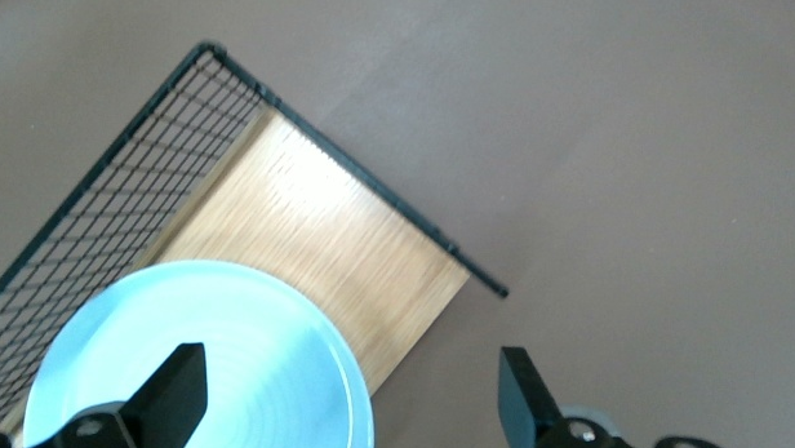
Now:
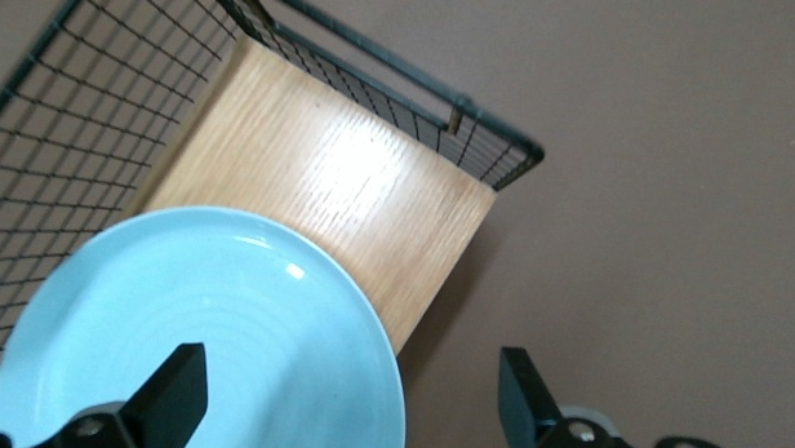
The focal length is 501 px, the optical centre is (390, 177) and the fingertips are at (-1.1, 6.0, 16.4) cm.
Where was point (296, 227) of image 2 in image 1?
[295, 284]
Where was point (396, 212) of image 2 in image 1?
[384, 278]
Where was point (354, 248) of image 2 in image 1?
[344, 305]
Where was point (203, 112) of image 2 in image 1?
[226, 170]
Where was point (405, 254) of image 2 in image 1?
[388, 315]
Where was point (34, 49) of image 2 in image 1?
[106, 157]
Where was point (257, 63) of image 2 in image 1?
[278, 129]
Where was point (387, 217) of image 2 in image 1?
[376, 282]
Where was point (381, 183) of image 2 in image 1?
[374, 252]
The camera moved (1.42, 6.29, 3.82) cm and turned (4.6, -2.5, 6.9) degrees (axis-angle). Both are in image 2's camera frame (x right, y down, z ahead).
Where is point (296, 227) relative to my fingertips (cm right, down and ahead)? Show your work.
Match in image 1: (295, 284)
Lens distortion: small
With the camera's turn undone = (295, 284) rotated by (-4.6, 2.5, -6.9) degrees = (332, 335)
Disparity in y = 335 − 227 = 108 px
Pixels from centre = 335 − 177 = 158 px
Depth = (focal length × move down − pixels from centre × move ahead) / disparity = (501 × 6.29 − 158 × 3.82) / 108 = (3151.29 − 603.56) / 108 = 2547.73 / 108 = 23.6 cm
Right of the camera = (x − centre x) × depth / focal length = (296 − 390) × 23.6 / 501 = -4.4 cm
Down from the camera = (y − centre y) × depth / focal length = (227 − 177) × 23.6 / 501 = 2.4 cm
Offset = (right, down, depth) − fingertips = (-4.4, 2.4, 23.6) − (-1.1, 6.0, 16.4) = (-3.3, -3.6, 7.2) cm
If I closed now, would that point be between the fingertips? no
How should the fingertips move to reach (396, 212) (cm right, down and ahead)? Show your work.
Match in image 1: (384, 278)
Lens distortion: small
With the camera's turn undone = (384, 278) rotated by (-4.6, 2.5, -6.9) degrees = (421, 319)
Disparity in y = 319 − 212 = 107 px
Pixels from centre = 319 − 177 = 142 px
Depth = (focal length × move down − pixels from centre × move ahead) / disparity = (501 × 6.29 − 142 × 3.82) / 107 = (3151.29 − 542.44) / 107 = 2608.85 / 107 = 24.4 cm
Right of the camera = (x − centre x) × depth / focal length = (396 − 390) × 24.4 / 501 = 0.3 cm
Down from the camera = (y − centre y) × depth / focal length = (212 − 177) × 24.4 / 501 = 1.7 cm
Offset = (right, down, depth) − fingertips = (0.3, 1.7, 24.4) − (-1.1, 6.0, 16.4) = (1.4, -4.3, 8.0) cm
If I closed now, would that point be between the fingertips? no
